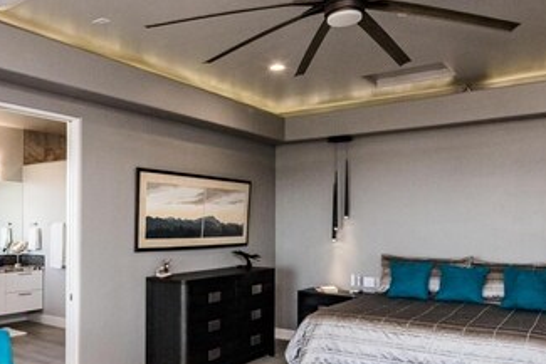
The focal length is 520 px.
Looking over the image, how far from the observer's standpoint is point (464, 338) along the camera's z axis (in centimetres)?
403

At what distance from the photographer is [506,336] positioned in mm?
3988

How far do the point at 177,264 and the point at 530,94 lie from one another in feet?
12.3

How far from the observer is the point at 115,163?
4.65m

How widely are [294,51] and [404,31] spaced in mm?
886

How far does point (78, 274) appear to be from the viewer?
4.20 metres

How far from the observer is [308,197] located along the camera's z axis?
22.8 feet

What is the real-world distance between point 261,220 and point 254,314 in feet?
4.96

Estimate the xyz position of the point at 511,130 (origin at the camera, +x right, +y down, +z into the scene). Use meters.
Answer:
(2.41, -0.50, 5.95)

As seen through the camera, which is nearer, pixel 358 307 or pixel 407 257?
pixel 358 307

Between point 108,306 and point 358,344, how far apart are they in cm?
217

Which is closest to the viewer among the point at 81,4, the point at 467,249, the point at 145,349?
the point at 81,4

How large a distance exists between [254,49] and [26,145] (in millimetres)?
4871

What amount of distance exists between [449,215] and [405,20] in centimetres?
273

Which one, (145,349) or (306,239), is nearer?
(145,349)

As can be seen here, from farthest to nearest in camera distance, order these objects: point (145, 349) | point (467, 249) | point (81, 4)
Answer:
point (467, 249)
point (145, 349)
point (81, 4)

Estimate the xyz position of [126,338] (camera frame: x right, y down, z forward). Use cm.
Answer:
(-136, 145, 460)

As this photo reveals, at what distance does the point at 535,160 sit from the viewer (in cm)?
582

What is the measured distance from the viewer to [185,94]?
506 centimetres

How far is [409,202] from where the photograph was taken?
634cm

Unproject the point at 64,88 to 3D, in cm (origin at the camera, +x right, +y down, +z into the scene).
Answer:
(-161, -72, 393)

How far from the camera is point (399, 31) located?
170 inches

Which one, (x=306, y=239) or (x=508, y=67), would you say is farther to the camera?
(x=306, y=239)
